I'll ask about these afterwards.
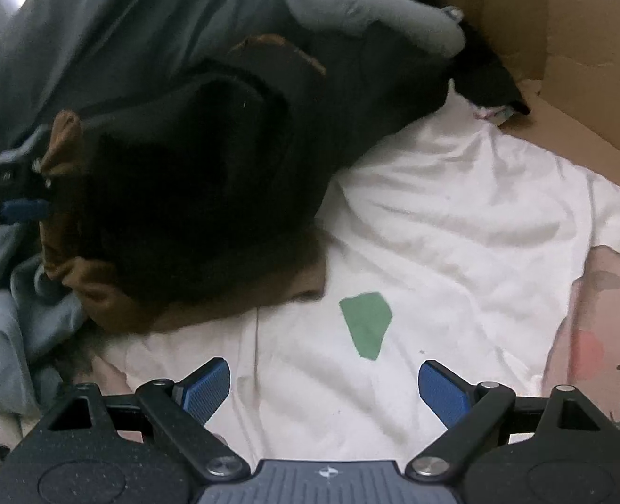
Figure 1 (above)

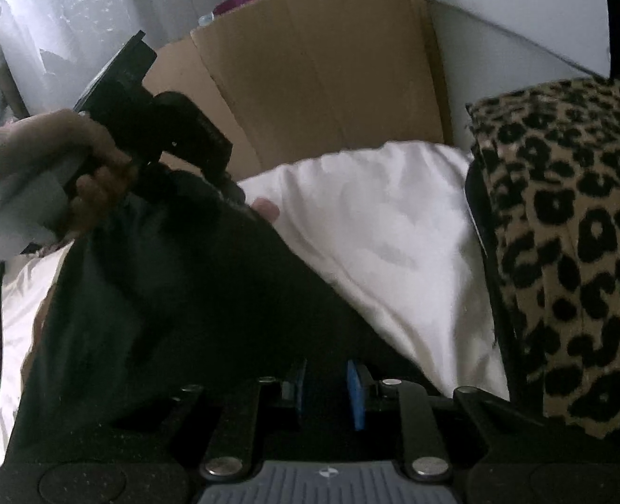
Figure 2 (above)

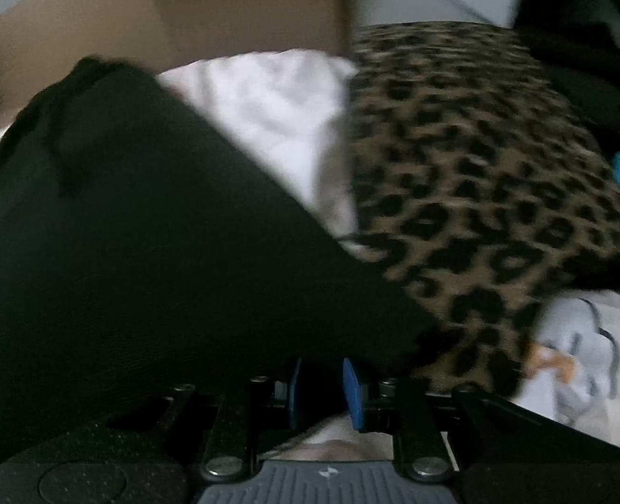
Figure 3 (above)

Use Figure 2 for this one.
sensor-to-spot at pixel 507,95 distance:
10in
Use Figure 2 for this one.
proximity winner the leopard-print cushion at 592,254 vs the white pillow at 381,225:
The leopard-print cushion
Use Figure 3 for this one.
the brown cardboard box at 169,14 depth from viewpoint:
14in
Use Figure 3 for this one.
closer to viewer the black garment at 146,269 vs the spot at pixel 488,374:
The spot at pixel 488,374
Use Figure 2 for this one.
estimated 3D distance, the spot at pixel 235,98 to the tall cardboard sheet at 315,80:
4in
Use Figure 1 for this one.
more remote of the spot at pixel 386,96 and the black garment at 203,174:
The spot at pixel 386,96
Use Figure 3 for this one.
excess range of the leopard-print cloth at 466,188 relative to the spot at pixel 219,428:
5in
